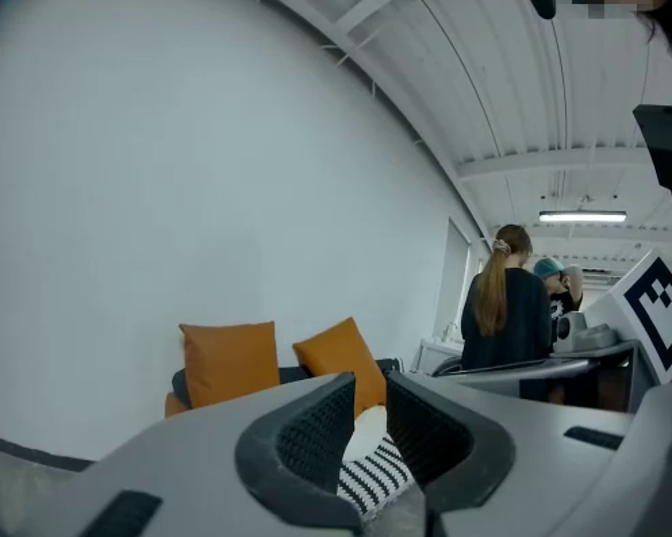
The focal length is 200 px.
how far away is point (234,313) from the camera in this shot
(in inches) Depth: 34.4 in.
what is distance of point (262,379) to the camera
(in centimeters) Its depth is about 78.3 cm.
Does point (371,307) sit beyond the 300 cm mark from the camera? No.
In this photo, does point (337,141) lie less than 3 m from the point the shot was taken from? Yes.
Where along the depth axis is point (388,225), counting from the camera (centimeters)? Estimated at 150.2 cm.
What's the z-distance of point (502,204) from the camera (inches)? It's roughly 92.3 in from the lens.
